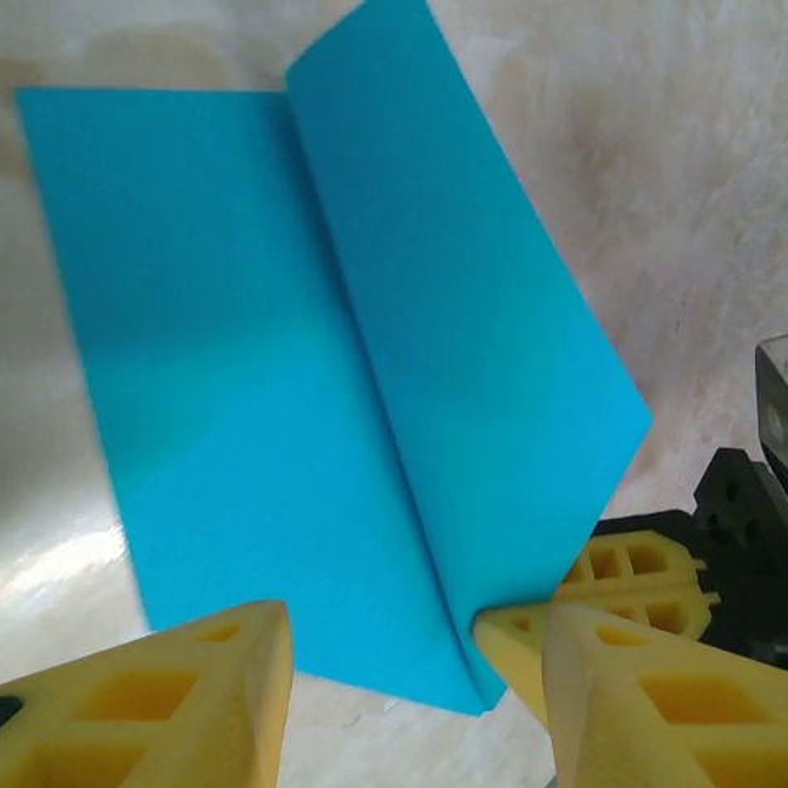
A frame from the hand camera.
To grab the sheet at x=227, y=394, do I steer left or right?
=> left
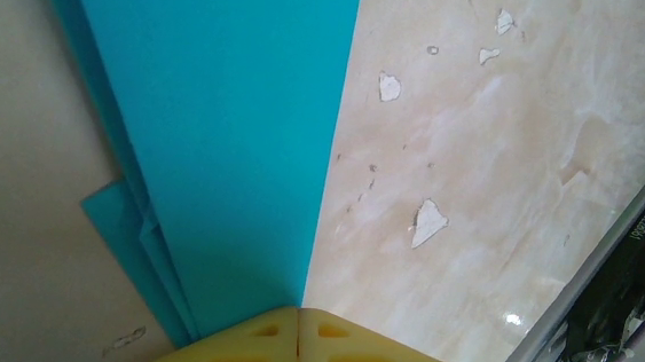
To grab the paper at x=221, y=95, do I steer left or right?
=> left
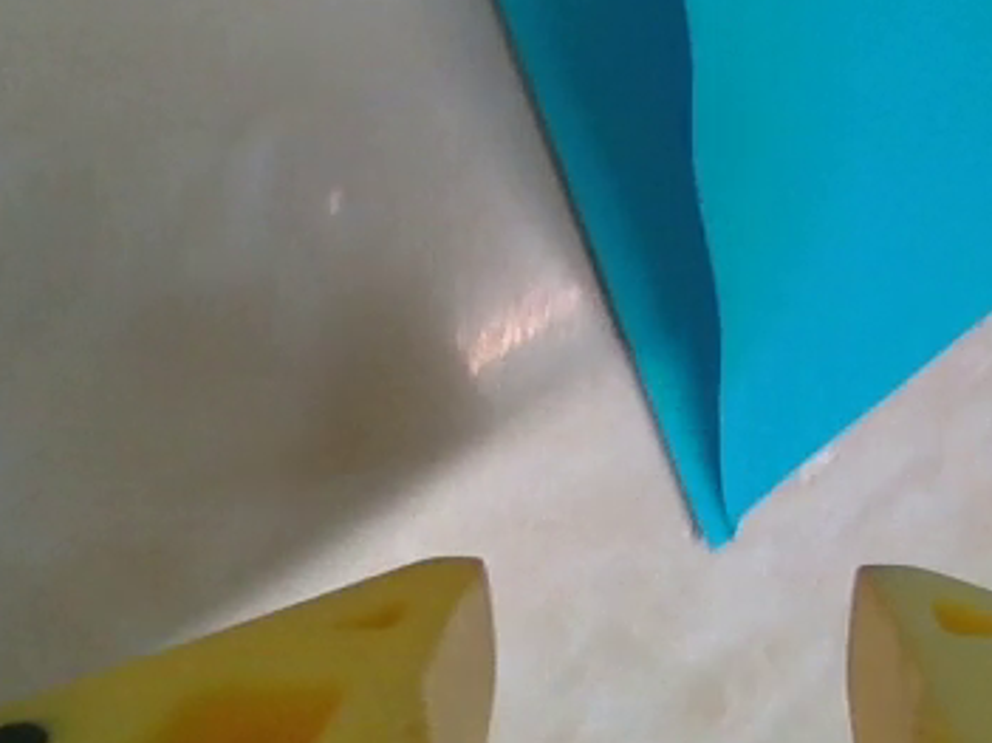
To grab the paper at x=908, y=35, do I steer left or right?
=> right
